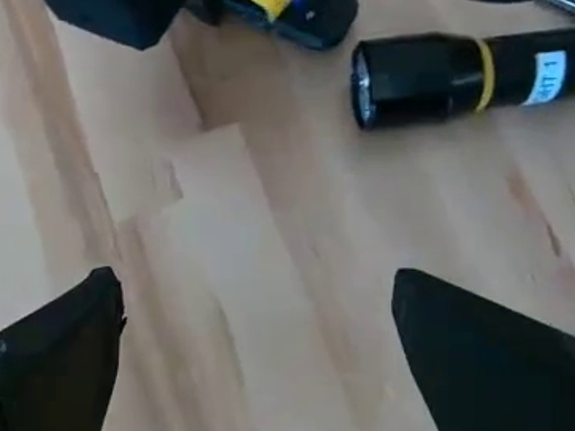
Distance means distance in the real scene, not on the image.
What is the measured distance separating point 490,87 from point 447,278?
9.8 centimetres

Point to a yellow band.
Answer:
[487,75]

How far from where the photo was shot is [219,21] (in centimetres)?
30.9

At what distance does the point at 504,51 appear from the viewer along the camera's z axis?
267 millimetres

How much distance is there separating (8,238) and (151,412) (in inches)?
5.16

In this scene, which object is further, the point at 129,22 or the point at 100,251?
the point at 100,251

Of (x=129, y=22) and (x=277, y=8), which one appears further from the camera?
(x=277, y=8)

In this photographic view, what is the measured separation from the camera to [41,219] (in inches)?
11.28

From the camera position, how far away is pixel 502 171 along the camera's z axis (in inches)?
11.49

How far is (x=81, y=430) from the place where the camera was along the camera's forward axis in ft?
0.250

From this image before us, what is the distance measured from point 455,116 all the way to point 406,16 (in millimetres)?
75

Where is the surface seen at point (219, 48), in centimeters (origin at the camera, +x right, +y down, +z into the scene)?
(-4.2, -10.2, 30.7)

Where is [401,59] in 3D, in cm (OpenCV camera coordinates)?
(5.6, -7.8, 26.3)

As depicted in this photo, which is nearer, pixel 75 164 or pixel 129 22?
pixel 129 22

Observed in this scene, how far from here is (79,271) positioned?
0.921 feet

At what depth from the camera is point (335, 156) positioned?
0.294 meters

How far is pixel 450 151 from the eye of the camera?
294mm

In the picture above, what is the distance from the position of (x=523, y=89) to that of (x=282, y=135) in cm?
12.4
